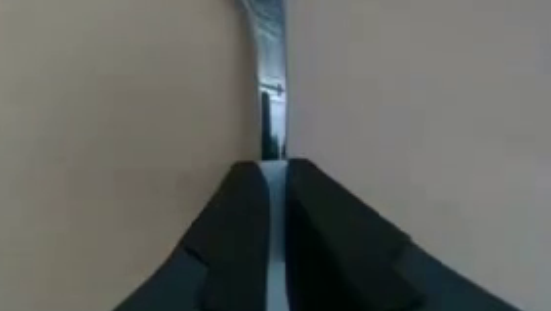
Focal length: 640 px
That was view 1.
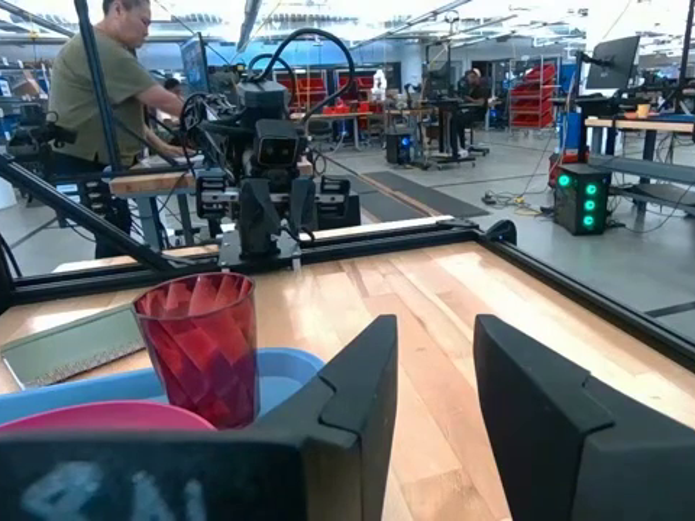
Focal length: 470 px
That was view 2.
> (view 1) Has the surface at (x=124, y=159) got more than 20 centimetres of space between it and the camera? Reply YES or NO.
NO
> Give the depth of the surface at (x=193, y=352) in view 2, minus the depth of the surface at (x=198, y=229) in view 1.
25.7 centimetres
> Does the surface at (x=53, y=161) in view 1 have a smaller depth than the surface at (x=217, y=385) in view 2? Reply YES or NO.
YES
